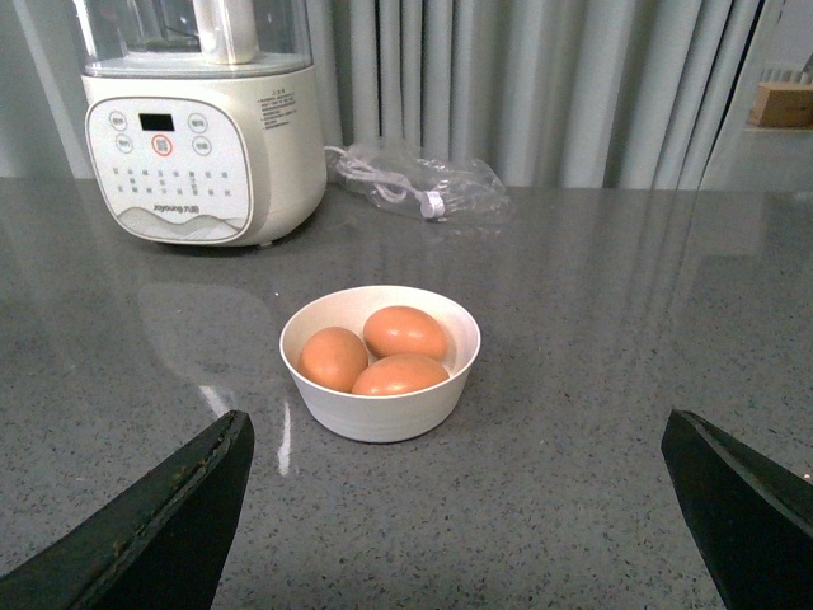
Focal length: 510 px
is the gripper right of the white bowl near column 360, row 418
yes

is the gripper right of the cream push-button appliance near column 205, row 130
yes

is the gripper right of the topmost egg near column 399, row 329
yes

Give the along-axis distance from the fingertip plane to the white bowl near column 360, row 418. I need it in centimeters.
around 12.9 centimeters

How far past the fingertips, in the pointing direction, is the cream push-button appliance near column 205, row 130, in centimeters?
around 37.3 centimeters

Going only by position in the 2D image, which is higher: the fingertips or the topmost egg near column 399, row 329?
the topmost egg near column 399, row 329

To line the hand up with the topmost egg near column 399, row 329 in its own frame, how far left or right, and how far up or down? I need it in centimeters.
left: 1.4 centimeters and down: 10.4 centimeters

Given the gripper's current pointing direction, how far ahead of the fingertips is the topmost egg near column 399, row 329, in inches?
around 7.9 inches

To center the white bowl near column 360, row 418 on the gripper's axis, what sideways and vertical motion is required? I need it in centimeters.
left: 3.4 centimeters and down: 11.5 centimeters

